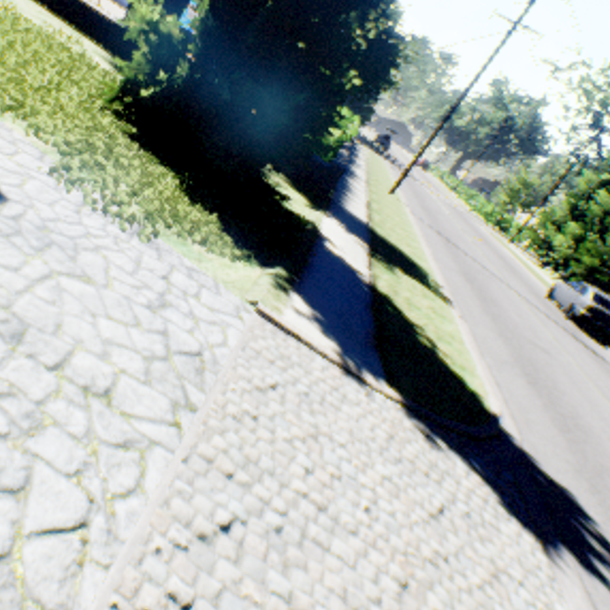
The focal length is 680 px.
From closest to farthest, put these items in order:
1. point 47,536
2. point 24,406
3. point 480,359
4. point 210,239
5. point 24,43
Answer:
point 47,536, point 24,406, point 210,239, point 24,43, point 480,359

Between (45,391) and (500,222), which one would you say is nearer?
(45,391)

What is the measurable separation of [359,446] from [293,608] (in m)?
2.40

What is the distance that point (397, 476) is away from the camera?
21.2ft

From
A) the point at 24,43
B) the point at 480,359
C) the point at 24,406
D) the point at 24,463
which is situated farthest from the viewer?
the point at 480,359

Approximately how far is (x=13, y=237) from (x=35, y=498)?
263 cm

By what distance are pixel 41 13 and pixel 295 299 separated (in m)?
12.2

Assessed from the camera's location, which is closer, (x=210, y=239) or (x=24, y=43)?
(x=210, y=239)

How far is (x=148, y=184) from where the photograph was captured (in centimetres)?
886

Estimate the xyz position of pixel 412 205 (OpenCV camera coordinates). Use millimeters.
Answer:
(5149, -5151, 35152)

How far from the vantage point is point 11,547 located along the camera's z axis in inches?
124

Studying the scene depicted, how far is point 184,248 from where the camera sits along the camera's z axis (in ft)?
26.0

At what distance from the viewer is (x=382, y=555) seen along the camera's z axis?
5233mm

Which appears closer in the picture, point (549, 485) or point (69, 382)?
point (69, 382)

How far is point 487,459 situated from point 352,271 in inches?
174

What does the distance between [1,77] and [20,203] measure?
389cm

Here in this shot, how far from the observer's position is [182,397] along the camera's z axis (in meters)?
5.20

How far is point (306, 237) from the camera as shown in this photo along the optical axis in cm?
1217

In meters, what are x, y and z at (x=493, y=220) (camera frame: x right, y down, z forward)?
(18.38, -9.13, 72.99)

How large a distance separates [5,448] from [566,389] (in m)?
14.3

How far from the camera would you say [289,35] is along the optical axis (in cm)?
1194

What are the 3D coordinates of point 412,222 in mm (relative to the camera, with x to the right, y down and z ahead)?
(3805, -3208, 26201)

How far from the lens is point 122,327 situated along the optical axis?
213 inches
